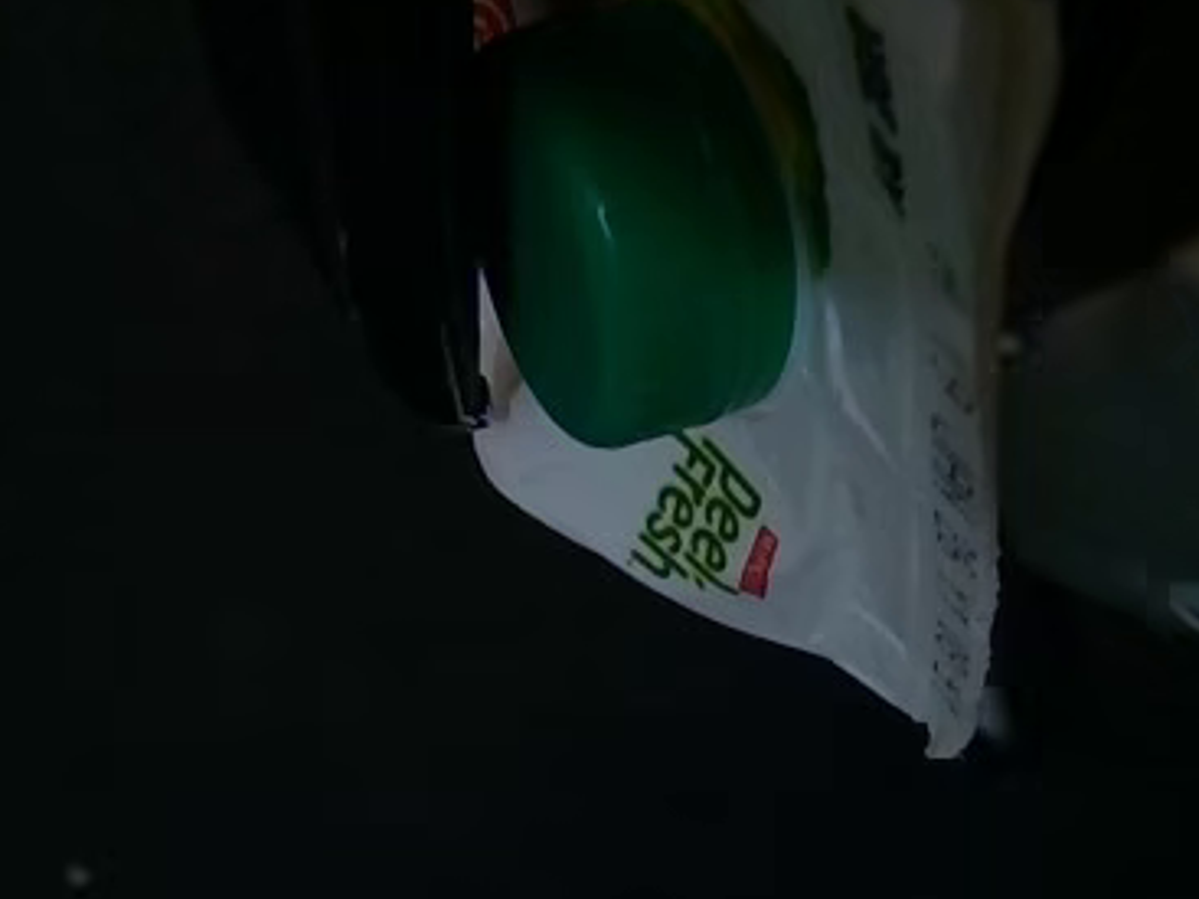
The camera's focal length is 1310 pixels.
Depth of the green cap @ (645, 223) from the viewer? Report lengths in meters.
Looks like 0.076 meters.

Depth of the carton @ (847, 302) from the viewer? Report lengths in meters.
Looks like 0.078 meters.

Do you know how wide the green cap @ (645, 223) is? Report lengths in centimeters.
Around 2.1 centimeters, I'd say.

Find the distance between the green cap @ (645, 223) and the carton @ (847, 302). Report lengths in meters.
I'd say 0.013 meters.

